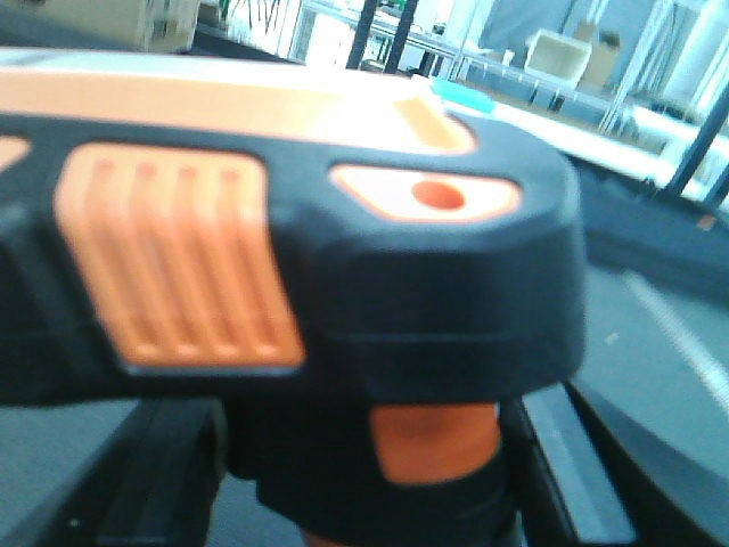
**Question:** What's the distance to the point at (83, 75) from the camera position? Use meters.
**Answer:** 0.073 metres, roughly.

**Question:** Guess how far the point at (14, 433) is from the lens. Use meters.
**Answer:** I'd say 0.283 metres.

**Question:** Find the blocky black-and-orange plastic scanner gun and give the pixel.
**Answer:** (343, 252)

